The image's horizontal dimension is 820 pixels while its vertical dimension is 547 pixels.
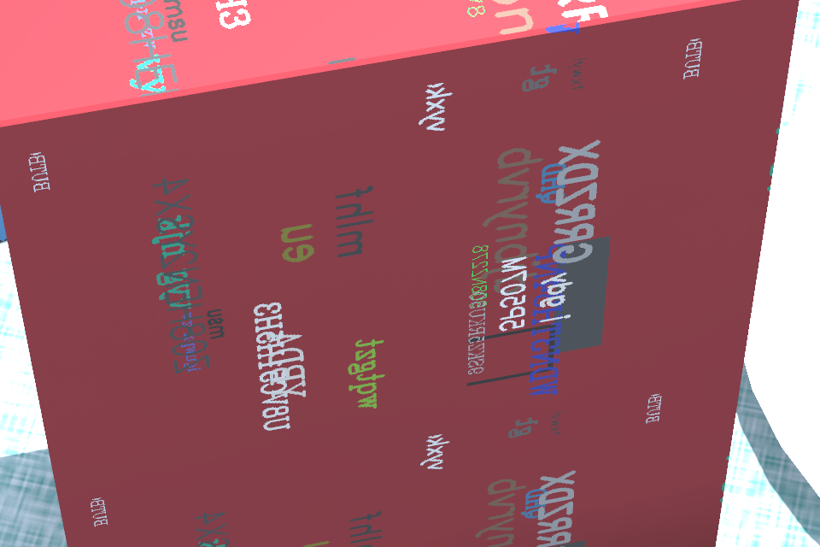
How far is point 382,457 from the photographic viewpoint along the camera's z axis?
679 mm

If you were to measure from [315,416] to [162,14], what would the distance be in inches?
4.78

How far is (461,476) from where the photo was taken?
693mm

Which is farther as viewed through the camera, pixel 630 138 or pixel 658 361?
pixel 658 361

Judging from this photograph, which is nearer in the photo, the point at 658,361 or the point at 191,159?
the point at 191,159

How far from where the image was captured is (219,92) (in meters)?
0.562

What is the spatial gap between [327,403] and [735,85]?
12.0cm

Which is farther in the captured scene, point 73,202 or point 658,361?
point 658,361

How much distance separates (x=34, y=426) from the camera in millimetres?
770

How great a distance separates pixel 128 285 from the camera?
60.5 centimetres

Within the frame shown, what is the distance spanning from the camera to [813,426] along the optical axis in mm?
752

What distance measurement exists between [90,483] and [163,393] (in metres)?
0.035

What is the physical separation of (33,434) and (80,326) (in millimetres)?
161

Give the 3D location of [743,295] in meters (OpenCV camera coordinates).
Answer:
(0.071, 0.005, 0.656)

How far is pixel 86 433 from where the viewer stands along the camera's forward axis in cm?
64.5

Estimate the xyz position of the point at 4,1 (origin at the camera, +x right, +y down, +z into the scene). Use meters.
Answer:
(-0.075, -0.050, 0.572)

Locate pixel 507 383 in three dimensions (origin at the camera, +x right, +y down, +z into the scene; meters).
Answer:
(0.021, 0.024, 0.665)

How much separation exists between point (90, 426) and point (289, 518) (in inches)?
2.61

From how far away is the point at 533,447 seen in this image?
68.9 cm

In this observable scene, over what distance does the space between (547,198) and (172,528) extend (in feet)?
0.426

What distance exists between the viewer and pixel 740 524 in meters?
0.753
